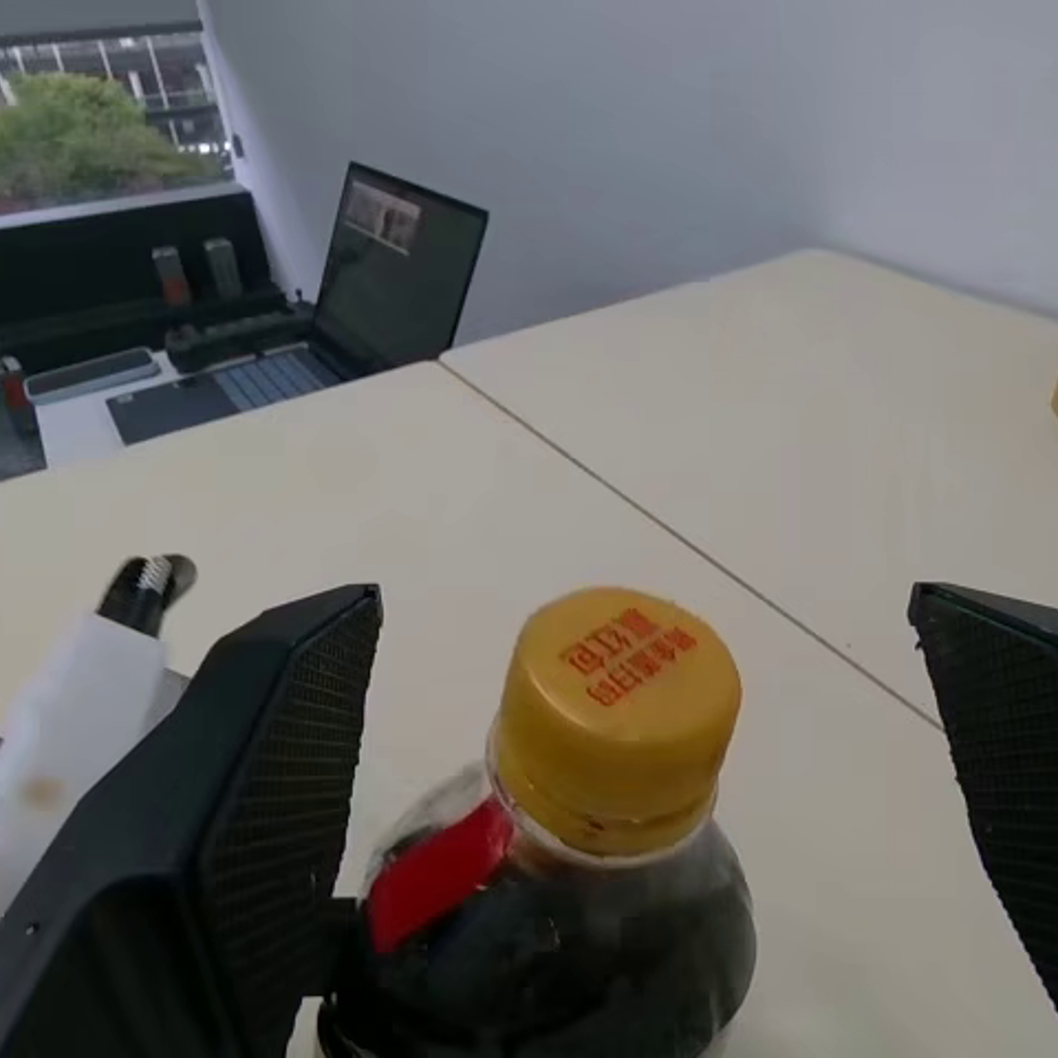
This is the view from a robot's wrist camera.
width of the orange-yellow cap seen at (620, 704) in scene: 3 cm
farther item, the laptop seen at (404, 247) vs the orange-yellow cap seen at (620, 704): the laptop
